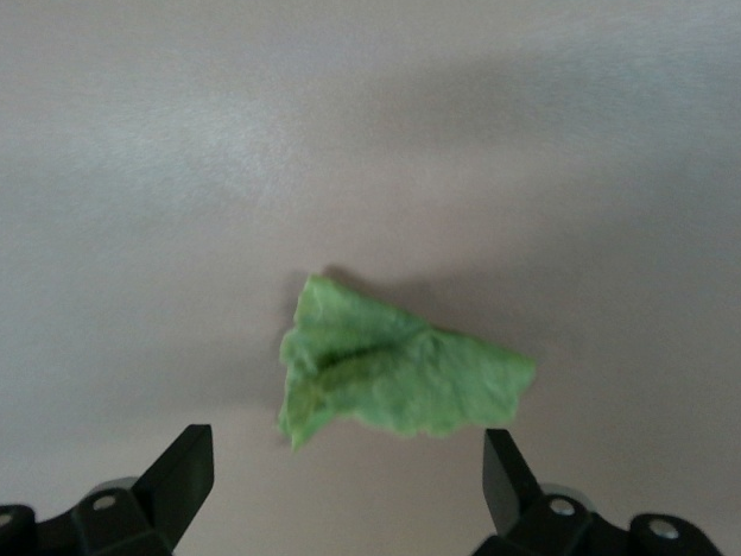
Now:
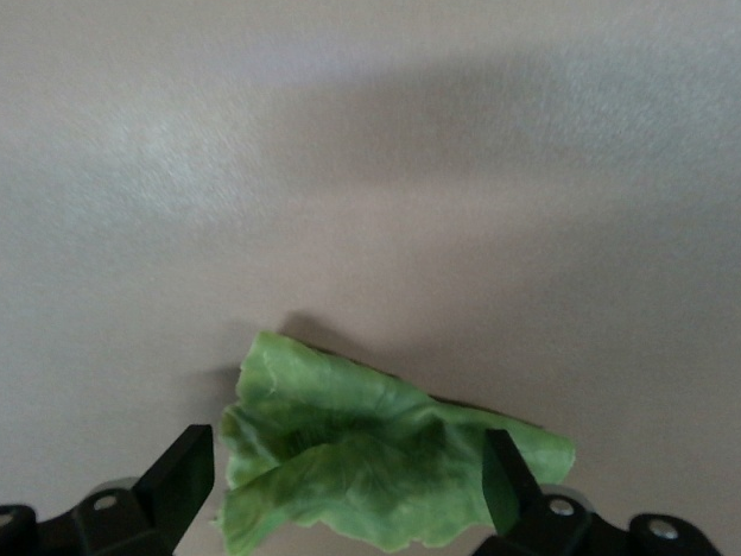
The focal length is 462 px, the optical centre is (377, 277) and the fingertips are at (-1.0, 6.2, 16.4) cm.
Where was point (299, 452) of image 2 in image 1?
[339, 364]
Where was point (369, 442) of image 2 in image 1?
[387, 355]
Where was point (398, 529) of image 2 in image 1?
[408, 421]
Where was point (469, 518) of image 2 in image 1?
[461, 418]
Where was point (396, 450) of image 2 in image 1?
[406, 362]
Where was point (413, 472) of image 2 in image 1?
[419, 378]
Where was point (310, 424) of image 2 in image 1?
[346, 346]
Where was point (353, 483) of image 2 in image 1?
[376, 387]
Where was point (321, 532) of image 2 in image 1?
[353, 427]
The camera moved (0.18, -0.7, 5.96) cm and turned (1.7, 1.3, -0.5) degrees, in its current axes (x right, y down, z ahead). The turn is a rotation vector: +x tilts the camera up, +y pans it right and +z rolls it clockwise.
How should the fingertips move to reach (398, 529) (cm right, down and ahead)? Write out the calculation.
Match in image 1: (408, 421)
Lens distortion: small
Corrected for the turn = (408, 421) rotated by (-1.7, -1.3, 0.5) degrees = (396, 436)
Parallax in y = 436 - 529 = -93 px
Pixels from centre = 436 - 277 = 159 px
Depth = (focal length * move down - pixels from centre * move ahead) / parallax = (462 * (-0.7) - 159 * 5.96) / (-93) = (-323.4 - 947.64) / (-93) = -1271.04 / (-93) = 13.7 cm
Right of the camera = (x - centre x) * depth / focal length = (398 - 377) * 13.7 / 462 = 0.6 cm
Down from the camera = (y - centre y) * depth / focal length = (529 - 277) * 13.7 / 462 = 7.5 cm
From the fingertips = (right, down, depth) - fingertips = (0.6, 7.5, 13.7) - (-1.0, 6.2, 16.4) = (1.6, 1.3, -2.7) cm
Between the fingers? maybe
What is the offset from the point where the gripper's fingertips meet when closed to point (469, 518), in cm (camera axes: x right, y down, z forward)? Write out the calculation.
Match in image 1: (461, 418)
Lens distortion: small
Corrected for the turn = (461, 418) rotated by (-1.7, -1.3, 0.5) degrees = (450, 433)
Parallax in y = 433 - 518 = -85 px
Pixels from centre = 433 - 277 = 156 px
Depth = (focal length * move down - pixels from centre * move ahead) / parallax = (462 * (-0.7) - 156 * 5.96) / (-85) = (-323.4 - 929.76) / (-85) = -1253.16 / (-85) = 14.7 cm
Right of the camera: about 3.0 cm
Down from the camera: about 7.8 cm
From the fingertips = (right, down, depth) - fingertips = (3.0, 7.8, 14.7) - (-1.0, 6.2, 16.4) = (4.0, 1.6, -1.7) cm
Between the fingers? maybe
